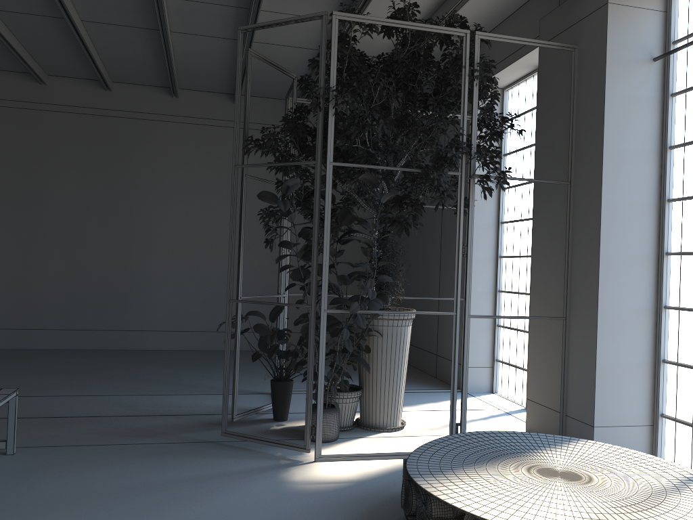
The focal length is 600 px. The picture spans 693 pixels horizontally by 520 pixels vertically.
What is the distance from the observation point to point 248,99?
5396 millimetres

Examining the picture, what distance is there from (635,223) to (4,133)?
905cm

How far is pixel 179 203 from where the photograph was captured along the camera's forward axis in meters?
9.94

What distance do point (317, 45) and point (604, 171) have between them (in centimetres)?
442

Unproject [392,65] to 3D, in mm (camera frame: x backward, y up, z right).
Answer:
(-5300, 1718, 403)

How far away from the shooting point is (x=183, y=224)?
9.95 metres

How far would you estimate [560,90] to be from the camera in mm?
5265

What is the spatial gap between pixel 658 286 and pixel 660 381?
0.74 meters

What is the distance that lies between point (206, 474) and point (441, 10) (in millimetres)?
5146

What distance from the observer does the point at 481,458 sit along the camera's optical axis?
3.55m

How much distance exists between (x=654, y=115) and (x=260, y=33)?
471 cm

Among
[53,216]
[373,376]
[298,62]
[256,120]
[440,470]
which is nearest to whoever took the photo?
[440,470]

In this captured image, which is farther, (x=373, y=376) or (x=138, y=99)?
(x=138, y=99)

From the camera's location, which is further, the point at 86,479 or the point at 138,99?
the point at 138,99

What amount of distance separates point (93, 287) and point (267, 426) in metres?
5.45

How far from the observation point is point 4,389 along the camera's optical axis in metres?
4.39

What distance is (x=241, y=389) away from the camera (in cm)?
701

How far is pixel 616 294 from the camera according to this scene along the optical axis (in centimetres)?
469

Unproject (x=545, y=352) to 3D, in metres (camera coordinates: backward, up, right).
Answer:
(-5.33, -0.82, 1.76)

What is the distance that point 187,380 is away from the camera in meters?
7.40

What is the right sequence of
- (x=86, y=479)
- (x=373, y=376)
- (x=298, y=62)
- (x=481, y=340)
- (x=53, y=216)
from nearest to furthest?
1. (x=86, y=479)
2. (x=373, y=376)
3. (x=481, y=340)
4. (x=298, y=62)
5. (x=53, y=216)

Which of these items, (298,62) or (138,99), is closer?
(298,62)

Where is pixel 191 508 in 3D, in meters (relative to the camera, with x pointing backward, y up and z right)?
(-3.57, -1.48, -0.93)
